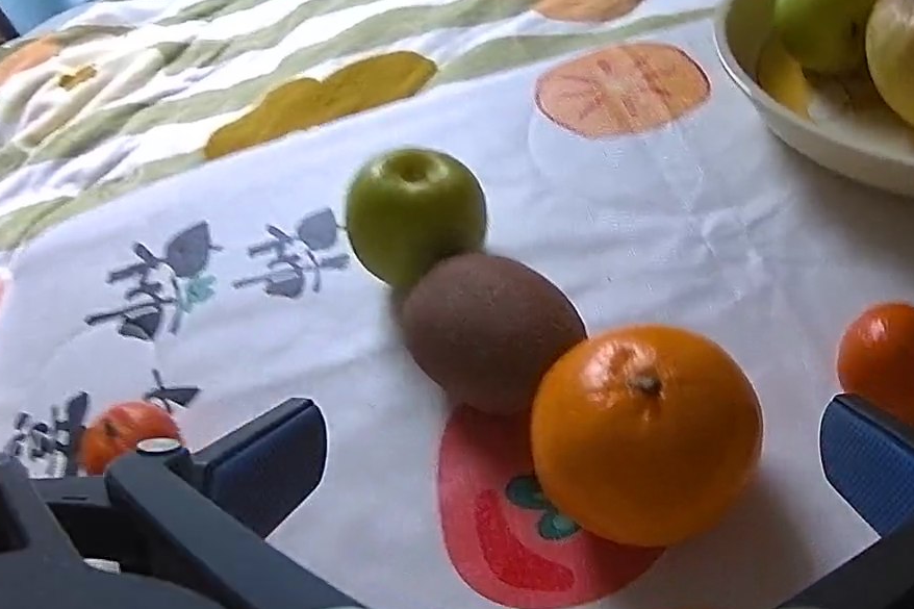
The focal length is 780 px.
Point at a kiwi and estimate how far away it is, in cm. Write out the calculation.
Pixel: (484, 326)
Edges: (440, 386), (531, 269)
Size in the image = √((531 − 440)² + (386 − 269)²) = 148 px
Actual size ≈ 4.7 cm
Depth = focal length × actual size / size in the image = 780 × 4.7 / 148 = 24.8 cm
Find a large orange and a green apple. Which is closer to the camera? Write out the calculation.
Large orange: pixel (646, 415), depth ≈ 18.3 cm
Green apple: pixel (415, 208), depth ≈ 26.3 cm
Comparison: 18.3 < 26.3
Closer: large orange
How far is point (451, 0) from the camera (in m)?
0.873
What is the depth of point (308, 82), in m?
0.789
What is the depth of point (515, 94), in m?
0.383
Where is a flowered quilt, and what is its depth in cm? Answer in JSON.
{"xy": [172, 44], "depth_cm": 94.9}
